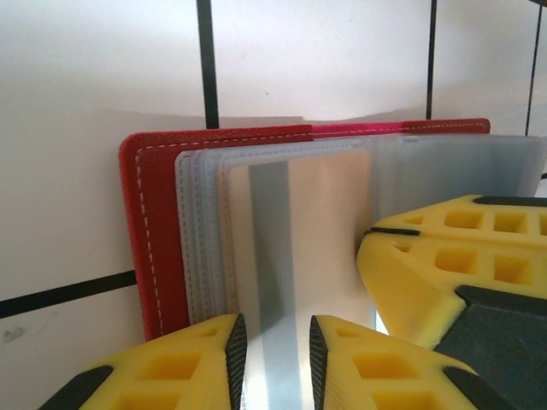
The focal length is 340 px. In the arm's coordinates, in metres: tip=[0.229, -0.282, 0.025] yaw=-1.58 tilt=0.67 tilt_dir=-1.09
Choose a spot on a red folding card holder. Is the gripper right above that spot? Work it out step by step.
Red folding card holder: at (149, 154)
Where the gripper would land: (265, 321)
Gap right in the image ~ -0.028 m
Gap up in the image ~ 0.049 m
Image right, in the arm's axes = (cos(yaw), sin(yaw)) = (cos(-1.58), sin(-1.58)) = (-0.009, -1.000)
Image up, in the arm's axes = (-sin(yaw), cos(yaw)) = (1.000, -0.009)
Move = gap right * image right + gap up * image up = -0.028 * (-0.009, -1.000) + 0.049 * (1.000, -0.009) = (0.049, 0.028) m
Goal = tip + move = (0.229, -0.282) + (0.049, 0.028) = (0.278, -0.254) m
Distance to move = sqrt(0.049**2 + 0.028**2) = 0.056 m
Lined up (within 0.02 m)? 0.056 >= 0.02, so no
